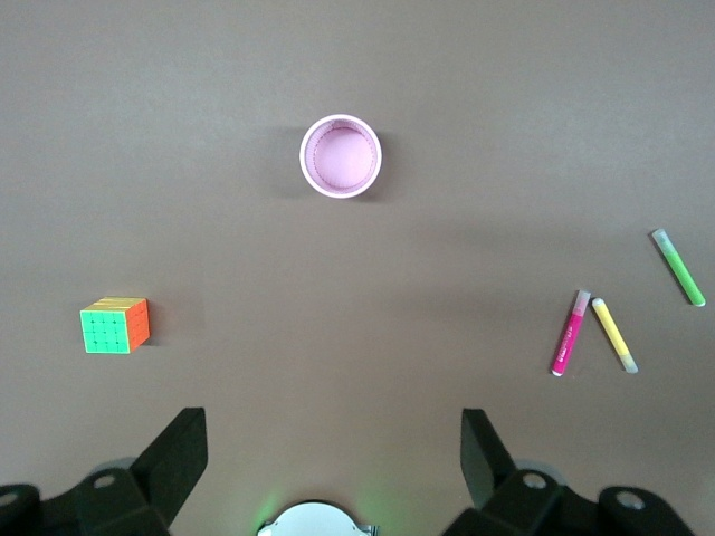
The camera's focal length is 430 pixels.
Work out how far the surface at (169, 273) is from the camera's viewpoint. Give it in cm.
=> The camera is 60.5 cm from the surface at (169, 273).
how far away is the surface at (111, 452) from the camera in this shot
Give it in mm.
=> About 675 mm.
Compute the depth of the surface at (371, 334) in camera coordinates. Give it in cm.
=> 62.9 cm, roughly.
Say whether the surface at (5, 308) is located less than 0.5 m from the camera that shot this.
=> no
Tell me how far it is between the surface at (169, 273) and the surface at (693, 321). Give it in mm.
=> I get 759 mm.
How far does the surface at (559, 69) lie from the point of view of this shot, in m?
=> The depth is 0.543 m.
